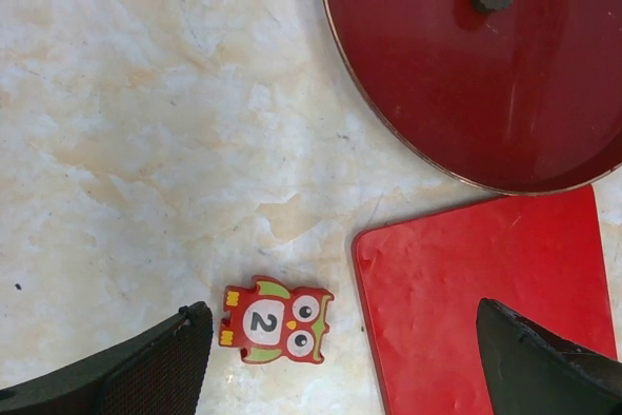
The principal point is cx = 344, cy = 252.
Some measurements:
from the fingertips to the small red owl tile, what's the x, y, z offset in m? axes are x forward, y left, z up.
(0.142, 0.044, -0.028)

